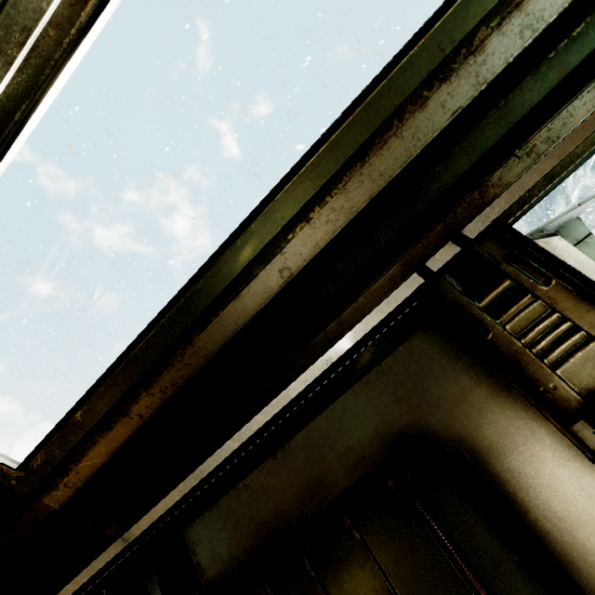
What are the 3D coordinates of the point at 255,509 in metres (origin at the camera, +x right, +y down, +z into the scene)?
(-0.17, 0.83, 1.16)

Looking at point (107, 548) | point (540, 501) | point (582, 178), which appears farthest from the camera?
point (582, 178)

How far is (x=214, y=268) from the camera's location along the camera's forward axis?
965 mm

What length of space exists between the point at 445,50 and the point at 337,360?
1.00 metres

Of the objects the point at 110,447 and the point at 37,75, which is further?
the point at 110,447

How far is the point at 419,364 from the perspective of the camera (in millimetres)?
1017

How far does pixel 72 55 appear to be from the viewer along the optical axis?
2.47ft

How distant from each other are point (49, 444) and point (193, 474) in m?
0.56

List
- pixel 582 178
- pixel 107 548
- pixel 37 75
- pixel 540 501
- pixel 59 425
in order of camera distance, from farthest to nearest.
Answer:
1. pixel 582 178
2. pixel 107 548
3. pixel 59 425
4. pixel 540 501
5. pixel 37 75

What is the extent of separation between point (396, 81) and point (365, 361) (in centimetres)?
88

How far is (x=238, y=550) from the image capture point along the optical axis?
115 centimetres

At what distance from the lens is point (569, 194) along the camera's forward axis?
44438mm

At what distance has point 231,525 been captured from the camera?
1.19 metres

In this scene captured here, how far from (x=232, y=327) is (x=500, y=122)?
1.05 metres

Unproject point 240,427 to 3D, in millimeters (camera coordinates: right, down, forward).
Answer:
(-228, 518, 1188)

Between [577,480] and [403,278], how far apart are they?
709 millimetres

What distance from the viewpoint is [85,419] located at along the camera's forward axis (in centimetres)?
112

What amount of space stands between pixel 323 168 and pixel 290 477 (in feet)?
3.60

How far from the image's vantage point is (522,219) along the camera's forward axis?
56125 mm

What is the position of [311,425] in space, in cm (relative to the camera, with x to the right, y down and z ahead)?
(5, 49, 113)

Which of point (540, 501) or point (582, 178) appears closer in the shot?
point (540, 501)

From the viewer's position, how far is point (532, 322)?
799mm
